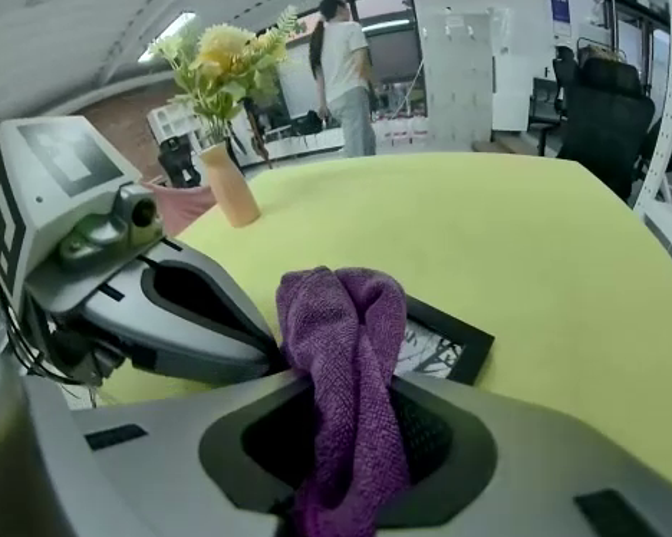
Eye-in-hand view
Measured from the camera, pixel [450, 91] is 84 in away.
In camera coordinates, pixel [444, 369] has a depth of 4 in.
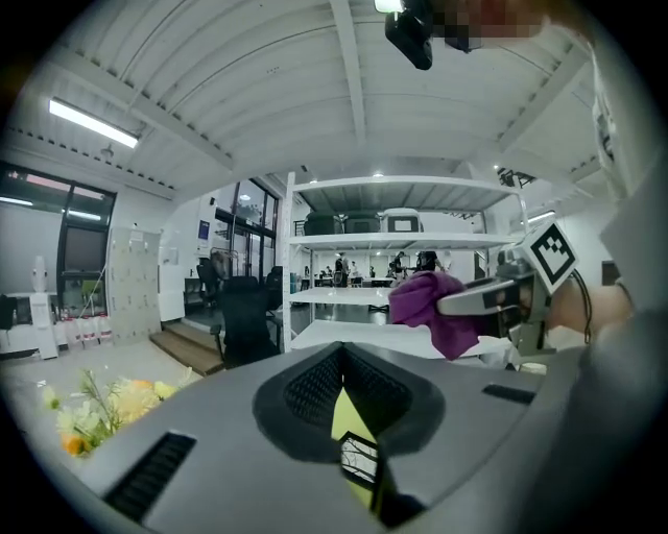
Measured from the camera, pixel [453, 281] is 7 in away.
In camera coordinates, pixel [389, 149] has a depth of 63 in.
